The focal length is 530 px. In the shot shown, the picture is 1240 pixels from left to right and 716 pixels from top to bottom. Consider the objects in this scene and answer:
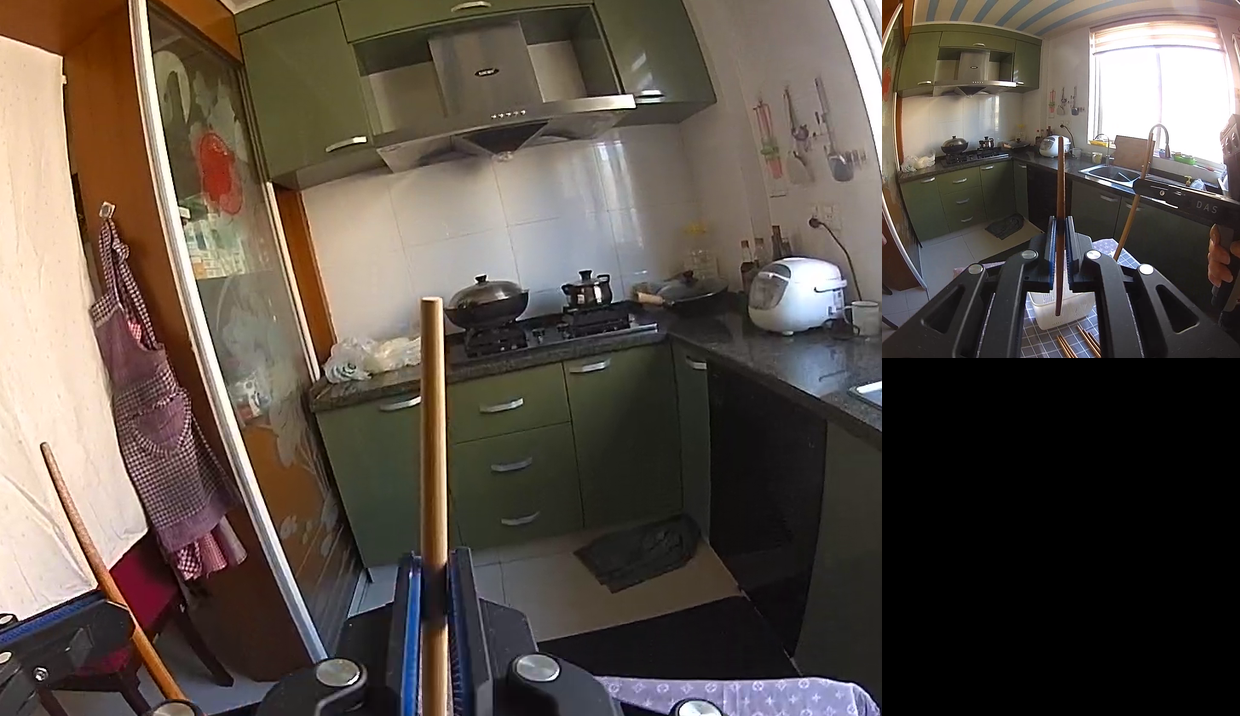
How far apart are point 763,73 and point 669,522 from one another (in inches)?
69.22

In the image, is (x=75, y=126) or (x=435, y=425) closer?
(x=435, y=425)

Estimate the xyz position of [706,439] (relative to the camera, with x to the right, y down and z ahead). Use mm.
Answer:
(854, 234, 1518)

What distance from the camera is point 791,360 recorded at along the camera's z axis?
43.53 inches

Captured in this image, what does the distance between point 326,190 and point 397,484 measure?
129.2 centimetres

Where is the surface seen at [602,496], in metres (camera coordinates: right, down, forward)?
(0.600, 0.499, 1.832)

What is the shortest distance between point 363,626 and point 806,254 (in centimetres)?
193.5

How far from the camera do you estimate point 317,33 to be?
5.548 ft

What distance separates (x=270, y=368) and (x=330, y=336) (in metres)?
0.66

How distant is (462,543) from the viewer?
188.7 cm

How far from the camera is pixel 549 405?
1760 mm

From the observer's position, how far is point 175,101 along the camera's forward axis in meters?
1.26

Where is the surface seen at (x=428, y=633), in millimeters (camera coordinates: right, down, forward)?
(-3, 59, 103)

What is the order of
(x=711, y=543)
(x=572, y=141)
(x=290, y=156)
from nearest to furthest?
1. (x=711, y=543)
2. (x=290, y=156)
3. (x=572, y=141)

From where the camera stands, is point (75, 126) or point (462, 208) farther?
point (462, 208)

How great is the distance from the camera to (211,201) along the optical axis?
140.3 cm

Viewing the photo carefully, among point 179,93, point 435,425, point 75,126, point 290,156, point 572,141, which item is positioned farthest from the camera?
point 572,141

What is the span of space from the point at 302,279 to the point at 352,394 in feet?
1.94

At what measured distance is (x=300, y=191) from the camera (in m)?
2.19

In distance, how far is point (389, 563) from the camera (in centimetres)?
193.1

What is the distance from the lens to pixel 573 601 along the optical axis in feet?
5.20

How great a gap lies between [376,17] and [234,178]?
824 millimetres

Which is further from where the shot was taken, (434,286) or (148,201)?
(434,286)
